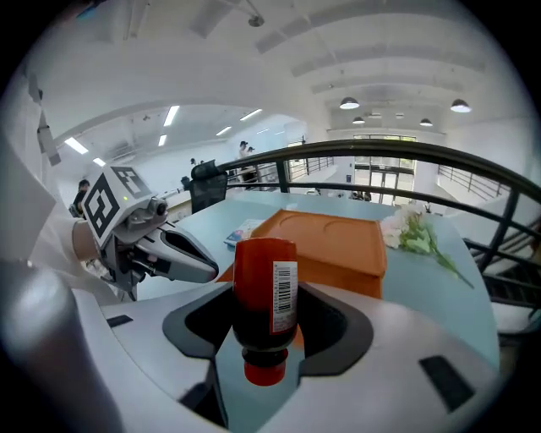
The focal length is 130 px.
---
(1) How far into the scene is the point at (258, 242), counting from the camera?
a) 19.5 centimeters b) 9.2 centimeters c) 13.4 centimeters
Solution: b)
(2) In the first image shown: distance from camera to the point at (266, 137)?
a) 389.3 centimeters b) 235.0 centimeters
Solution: a)
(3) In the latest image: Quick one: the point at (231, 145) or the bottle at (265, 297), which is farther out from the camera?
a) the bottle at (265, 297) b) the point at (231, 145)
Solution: b)
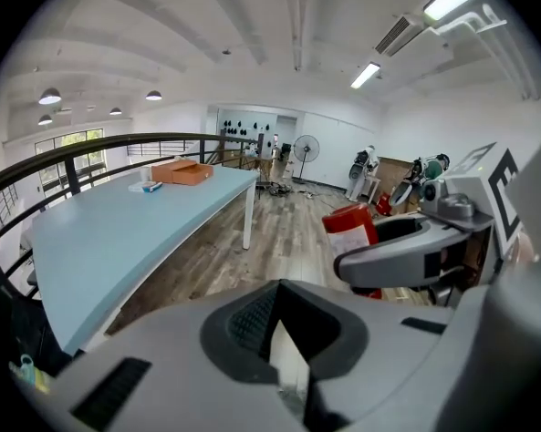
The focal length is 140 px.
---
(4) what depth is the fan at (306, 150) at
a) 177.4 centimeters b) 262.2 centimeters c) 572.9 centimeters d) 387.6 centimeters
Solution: d)
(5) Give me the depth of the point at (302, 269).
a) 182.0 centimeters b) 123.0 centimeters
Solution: b)
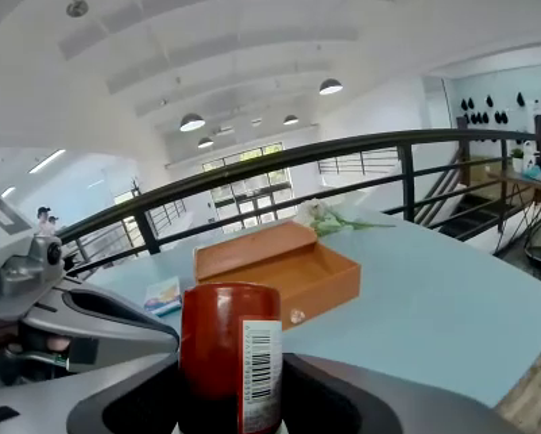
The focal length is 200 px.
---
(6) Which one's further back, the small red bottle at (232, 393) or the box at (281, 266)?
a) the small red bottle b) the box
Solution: b)
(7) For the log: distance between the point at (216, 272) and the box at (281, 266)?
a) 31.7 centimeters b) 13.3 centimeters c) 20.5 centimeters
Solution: b)
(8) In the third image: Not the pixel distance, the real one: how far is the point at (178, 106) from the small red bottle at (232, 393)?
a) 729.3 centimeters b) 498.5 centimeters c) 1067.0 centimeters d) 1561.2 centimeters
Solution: b)
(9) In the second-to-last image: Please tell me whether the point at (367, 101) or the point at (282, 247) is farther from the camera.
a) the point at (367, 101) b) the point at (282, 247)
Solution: a)
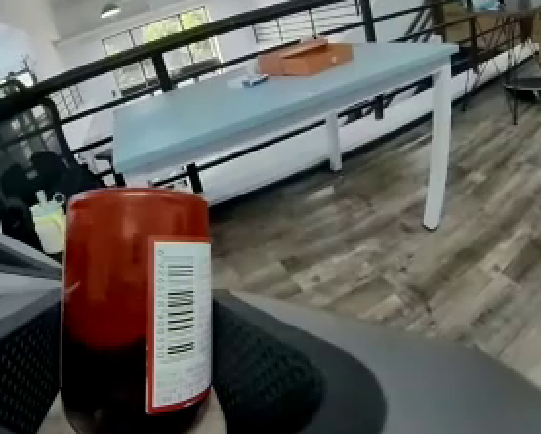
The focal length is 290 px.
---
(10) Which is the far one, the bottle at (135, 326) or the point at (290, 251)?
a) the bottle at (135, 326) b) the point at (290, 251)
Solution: b)
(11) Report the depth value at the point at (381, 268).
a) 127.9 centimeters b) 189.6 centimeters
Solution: a)
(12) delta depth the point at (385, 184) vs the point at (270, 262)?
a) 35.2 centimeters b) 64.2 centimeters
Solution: a)
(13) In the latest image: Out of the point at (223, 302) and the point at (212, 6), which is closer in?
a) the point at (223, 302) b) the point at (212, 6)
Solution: a)
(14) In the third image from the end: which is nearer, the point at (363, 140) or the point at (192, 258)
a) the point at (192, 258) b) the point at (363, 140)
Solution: a)
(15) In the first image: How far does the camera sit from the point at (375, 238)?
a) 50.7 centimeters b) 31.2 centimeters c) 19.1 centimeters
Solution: c)
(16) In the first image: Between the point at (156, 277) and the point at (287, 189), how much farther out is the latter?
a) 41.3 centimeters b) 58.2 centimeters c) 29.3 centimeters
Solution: b)
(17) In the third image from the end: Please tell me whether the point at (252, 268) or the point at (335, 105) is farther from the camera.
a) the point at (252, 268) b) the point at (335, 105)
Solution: b)
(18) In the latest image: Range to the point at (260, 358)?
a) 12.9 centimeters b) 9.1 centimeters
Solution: b)
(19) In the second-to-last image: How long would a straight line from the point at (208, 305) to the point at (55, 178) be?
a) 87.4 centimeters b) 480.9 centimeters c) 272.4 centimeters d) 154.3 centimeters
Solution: b)
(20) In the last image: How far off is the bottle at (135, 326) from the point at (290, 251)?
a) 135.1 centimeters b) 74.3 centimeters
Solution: a)
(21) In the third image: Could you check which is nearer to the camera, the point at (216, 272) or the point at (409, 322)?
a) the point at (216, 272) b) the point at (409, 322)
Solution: b)
